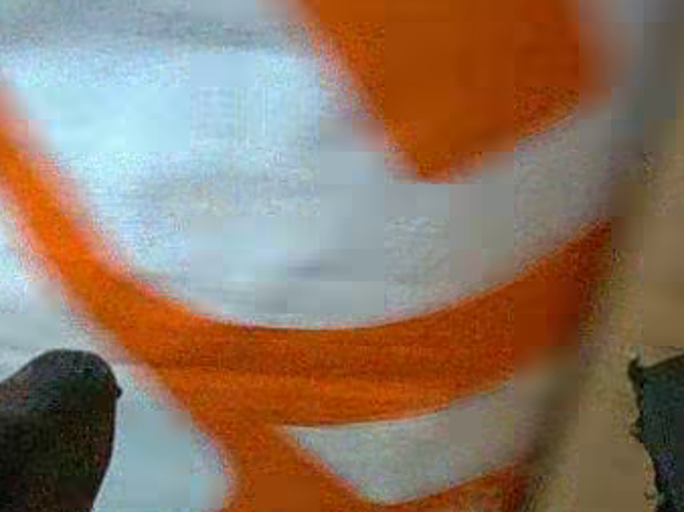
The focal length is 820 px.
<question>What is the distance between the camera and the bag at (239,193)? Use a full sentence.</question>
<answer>The bag at (239,193) appears at a camera distance of 17.3 cm.</answer>
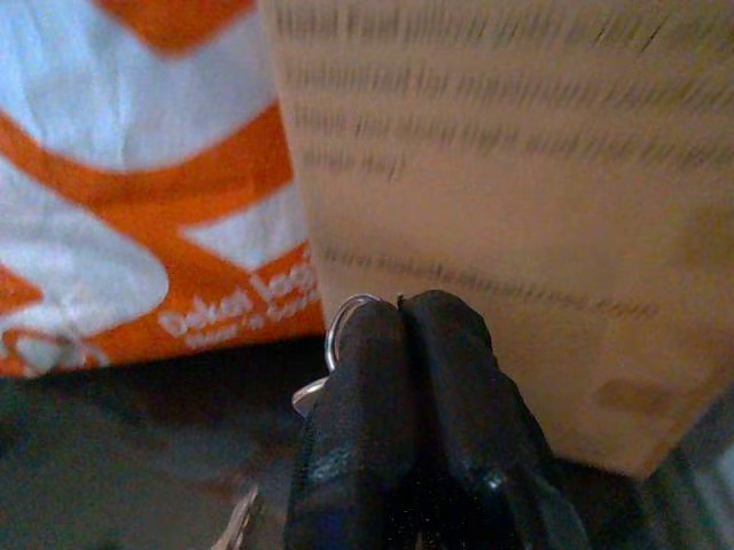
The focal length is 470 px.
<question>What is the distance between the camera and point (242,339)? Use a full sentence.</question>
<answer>Point (242,339) appears at a camera distance of 29.0 cm.</answer>
